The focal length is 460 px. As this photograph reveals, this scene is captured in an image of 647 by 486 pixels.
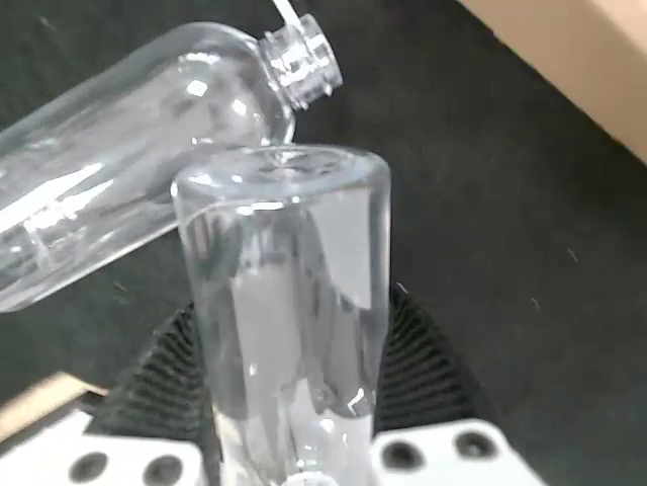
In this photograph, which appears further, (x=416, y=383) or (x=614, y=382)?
(x=614, y=382)

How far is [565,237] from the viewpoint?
156 mm

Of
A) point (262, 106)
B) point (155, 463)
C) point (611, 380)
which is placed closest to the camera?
point (155, 463)

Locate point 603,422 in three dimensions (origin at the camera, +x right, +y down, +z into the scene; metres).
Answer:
(0.116, 0.075, 0.186)

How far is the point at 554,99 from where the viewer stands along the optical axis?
0.457 ft

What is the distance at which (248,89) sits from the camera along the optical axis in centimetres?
12.9

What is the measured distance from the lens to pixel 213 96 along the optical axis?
12.9cm

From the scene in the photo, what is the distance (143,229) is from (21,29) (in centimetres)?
6.3

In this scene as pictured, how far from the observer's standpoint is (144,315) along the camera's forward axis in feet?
0.515

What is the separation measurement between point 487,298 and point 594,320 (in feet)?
0.138

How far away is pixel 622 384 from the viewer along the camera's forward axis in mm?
180

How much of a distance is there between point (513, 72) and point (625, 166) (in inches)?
1.98

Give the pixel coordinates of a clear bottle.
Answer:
[288,305]

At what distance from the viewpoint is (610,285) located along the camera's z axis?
163 millimetres

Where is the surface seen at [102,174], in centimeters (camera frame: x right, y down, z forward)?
(-6.2, -1.8, 13.2)

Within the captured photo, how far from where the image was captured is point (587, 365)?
17.5 centimetres

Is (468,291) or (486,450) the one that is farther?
(468,291)

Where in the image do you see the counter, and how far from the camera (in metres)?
[526,263], 0.159 metres
